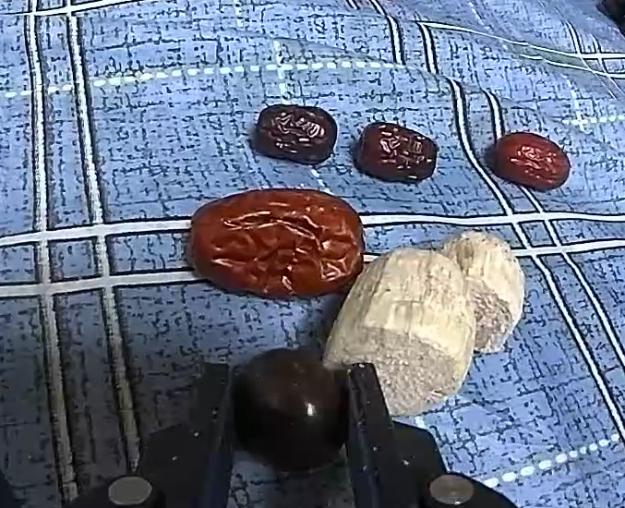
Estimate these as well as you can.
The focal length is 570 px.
For this image, determine the depth of the spot at pixel (168, 482). Reply in plain English.
From where the picture was taken, the spot at pixel (168, 482) is about 0.082 metres away.
Could you work out the distance between the spot at pixel (234, 332) and the spot at pixel (142, 68)? Reply in plain English.
The real-world distance between the spot at pixel (234, 332) and the spot at pixel (142, 68) is approximately 0.107 metres.
Tell me how far into the scene the spot at pixel (353, 233) sits, measured from the camera. Reply in plain English.
Looking through the camera, the spot at pixel (353, 233) is about 0.141 metres away.
depth of the spot at pixel (142, 68)
Reply in plain English.
The z-distance from the camera to the spot at pixel (142, 68) is 0.189 metres.
I want to know how far the spot at pixel (19, 26) is from the camera. Reply in plain English.
The distance between the lens and the spot at pixel (19, 26) is 0.182 metres.
